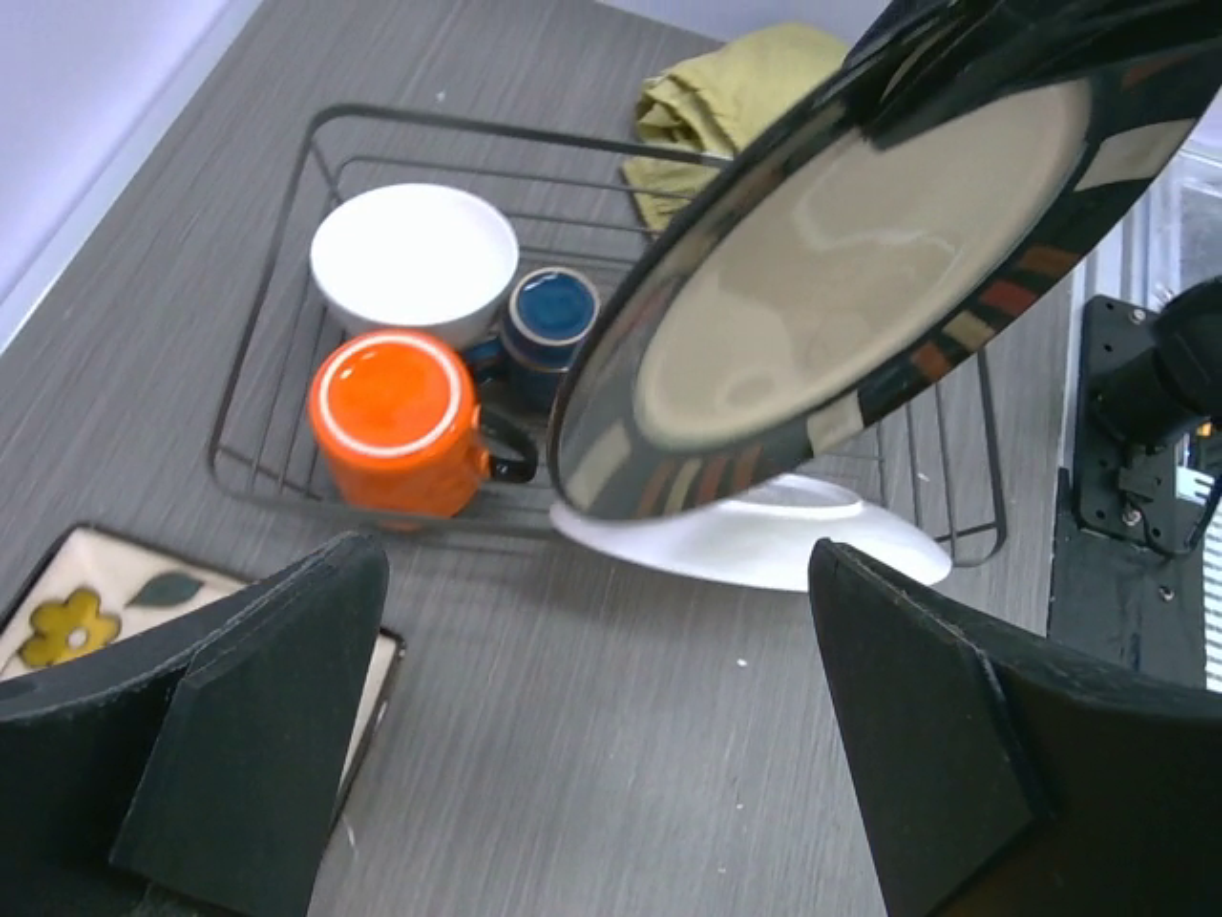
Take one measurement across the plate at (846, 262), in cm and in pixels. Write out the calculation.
Actual span ≈ 16.2 cm
Opposite edges: (562, 494), (1108, 46)
Apparent span = sqrt((1108 - 562)^2 + (494 - 46)^2) = 706 px
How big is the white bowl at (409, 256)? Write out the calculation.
Actual span ≈ 11.4 cm
Opposite edges: (312, 249), (513, 275)
Apparent span = sqrt((513 - 312)^2 + (275 - 249)^2) = 203 px
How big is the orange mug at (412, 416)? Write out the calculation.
Actual span ≈ 11.2 cm
Opposite edges: (374, 331), (456, 512)
Apparent span = sqrt((456 - 374)^2 + (512 - 331)^2) = 199 px
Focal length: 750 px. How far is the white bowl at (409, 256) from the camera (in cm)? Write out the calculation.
Distance = focal length * actual span / apparent span = 750 * 11.4 / 203 = 42.1 cm
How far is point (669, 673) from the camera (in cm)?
44.8
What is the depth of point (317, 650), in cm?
11.4
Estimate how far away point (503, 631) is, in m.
0.45
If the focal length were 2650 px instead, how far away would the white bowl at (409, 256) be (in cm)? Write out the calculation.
Distance = focal length * actual span / apparent span = 2650 * 11.4 / 203 = 148.8 cm
